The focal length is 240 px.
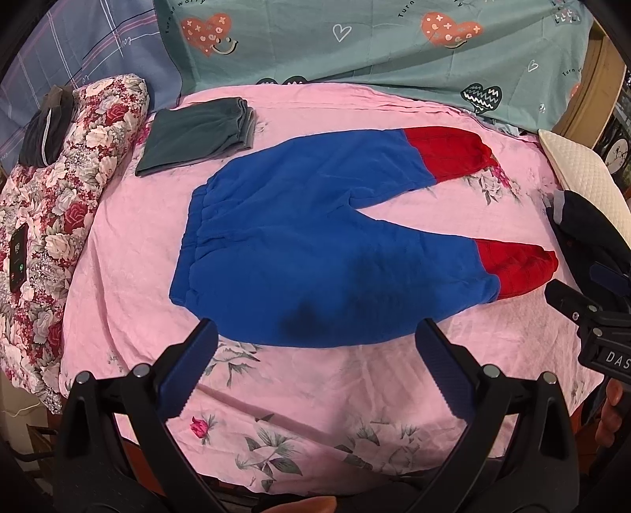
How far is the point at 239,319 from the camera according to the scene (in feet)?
0.904

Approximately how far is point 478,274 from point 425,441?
0.797 ft

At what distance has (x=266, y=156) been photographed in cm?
39.9

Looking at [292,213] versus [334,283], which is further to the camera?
[292,213]

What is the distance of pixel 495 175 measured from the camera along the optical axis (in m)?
0.422

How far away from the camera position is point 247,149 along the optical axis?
1.437 feet

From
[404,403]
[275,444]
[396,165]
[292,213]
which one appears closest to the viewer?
[275,444]

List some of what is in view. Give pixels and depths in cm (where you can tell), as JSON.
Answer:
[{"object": "floral quilt", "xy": [59, 205]}, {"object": "pink bed sheet", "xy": [316, 395], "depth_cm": 24.3}, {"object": "folded grey garment", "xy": [197, 134], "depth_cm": 40.7}, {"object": "green heart-print sheet", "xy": [375, 47], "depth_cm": 40.6}, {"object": "phone", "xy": [18, 257]}]

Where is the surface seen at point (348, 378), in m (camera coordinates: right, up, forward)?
(0.039, -0.146, 0.253)

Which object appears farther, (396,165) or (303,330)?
(396,165)

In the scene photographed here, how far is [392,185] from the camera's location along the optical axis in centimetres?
37.9

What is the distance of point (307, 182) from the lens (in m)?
0.373

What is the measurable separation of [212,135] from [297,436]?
49.4 cm

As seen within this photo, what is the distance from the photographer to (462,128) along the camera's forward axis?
475mm

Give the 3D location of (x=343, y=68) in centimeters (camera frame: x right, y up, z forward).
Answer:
(7.0, 44.0, 46.3)

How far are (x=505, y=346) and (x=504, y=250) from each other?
0.539 ft

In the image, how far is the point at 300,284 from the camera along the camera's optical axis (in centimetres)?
30.0

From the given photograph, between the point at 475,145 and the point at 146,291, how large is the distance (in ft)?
2.287
